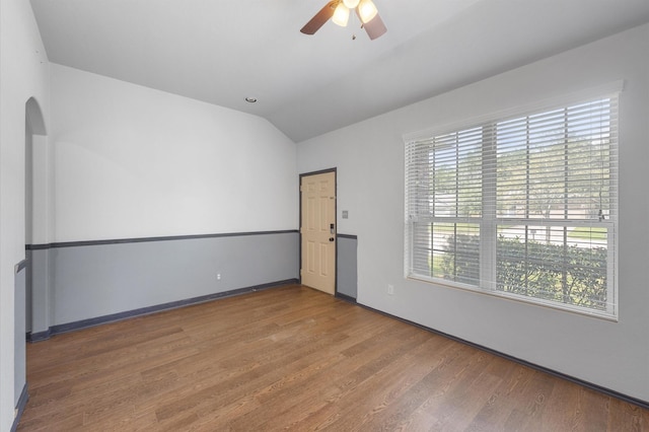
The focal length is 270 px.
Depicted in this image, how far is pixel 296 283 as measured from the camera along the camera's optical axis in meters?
5.13

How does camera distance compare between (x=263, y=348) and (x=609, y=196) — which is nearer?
(x=609, y=196)

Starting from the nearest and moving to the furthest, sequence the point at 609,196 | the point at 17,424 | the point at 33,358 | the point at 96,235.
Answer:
the point at 17,424, the point at 609,196, the point at 33,358, the point at 96,235

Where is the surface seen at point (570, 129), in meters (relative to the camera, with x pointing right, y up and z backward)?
(2.04, 0.72, -2.27)

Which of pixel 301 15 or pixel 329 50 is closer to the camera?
pixel 301 15

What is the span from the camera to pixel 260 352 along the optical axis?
268cm

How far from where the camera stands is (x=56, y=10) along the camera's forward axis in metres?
2.26

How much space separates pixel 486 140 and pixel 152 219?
13.5 feet

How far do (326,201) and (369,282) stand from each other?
4.98 ft

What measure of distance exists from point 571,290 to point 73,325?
5048 mm

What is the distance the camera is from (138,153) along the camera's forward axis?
3.57 meters

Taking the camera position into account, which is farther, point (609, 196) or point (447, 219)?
point (447, 219)

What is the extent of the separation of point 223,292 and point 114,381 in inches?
81.6

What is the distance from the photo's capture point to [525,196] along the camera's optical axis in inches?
98.9

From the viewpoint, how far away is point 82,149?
322cm

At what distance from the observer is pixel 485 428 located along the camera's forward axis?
5.80ft

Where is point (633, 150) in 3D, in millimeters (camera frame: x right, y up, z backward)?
(2245, 476, -1995)

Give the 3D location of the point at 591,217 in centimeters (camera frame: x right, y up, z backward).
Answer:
(212, -1, -218)

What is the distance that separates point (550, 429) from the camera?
1.76 metres

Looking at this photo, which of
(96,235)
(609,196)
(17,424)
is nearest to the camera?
(17,424)

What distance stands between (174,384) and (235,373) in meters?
0.46

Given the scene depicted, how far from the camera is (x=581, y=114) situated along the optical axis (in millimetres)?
2217

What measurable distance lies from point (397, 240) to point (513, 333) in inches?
58.7
